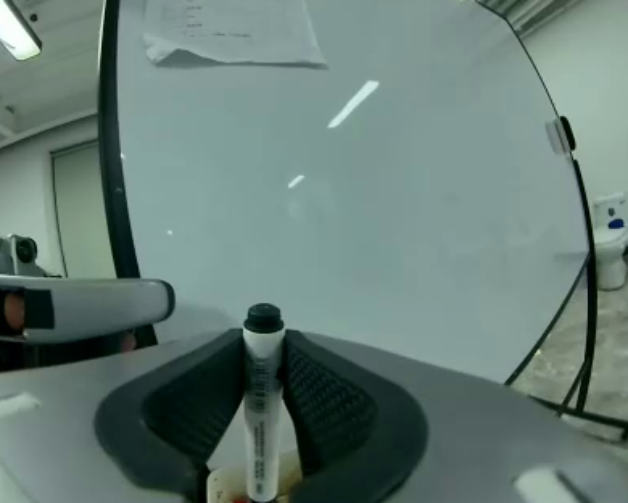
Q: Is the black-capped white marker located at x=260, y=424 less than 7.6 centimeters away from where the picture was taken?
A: No.
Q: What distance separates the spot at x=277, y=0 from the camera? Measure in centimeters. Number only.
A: 22.3
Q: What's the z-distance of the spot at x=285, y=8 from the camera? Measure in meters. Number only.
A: 0.227
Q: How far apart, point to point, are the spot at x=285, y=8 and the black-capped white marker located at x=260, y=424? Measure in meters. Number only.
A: 0.423
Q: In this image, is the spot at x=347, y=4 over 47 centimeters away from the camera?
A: No.
